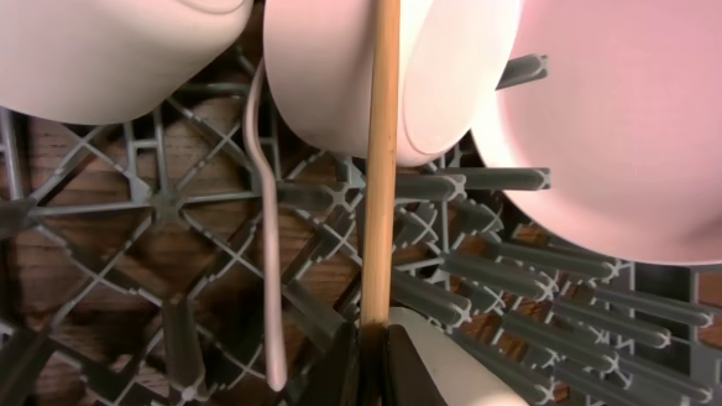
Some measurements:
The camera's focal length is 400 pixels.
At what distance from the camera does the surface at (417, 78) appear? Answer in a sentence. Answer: The distance between the lens and the surface at (417, 78) is 130 millimeters.
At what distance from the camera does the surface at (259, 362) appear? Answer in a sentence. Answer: The distance between the lens and the surface at (259, 362) is 195 millimeters.
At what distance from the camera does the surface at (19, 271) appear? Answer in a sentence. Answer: The distance between the lens and the surface at (19, 271) is 172 millimeters.
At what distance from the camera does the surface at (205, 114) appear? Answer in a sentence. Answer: The distance between the lens and the surface at (205, 114) is 196 millimeters.
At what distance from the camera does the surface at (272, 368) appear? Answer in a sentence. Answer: The distance between the lens and the surface at (272, 368) is 186 millimeters.
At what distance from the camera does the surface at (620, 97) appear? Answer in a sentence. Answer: The distance between the lens and the surface at (620, 97) is 200 millimeters.
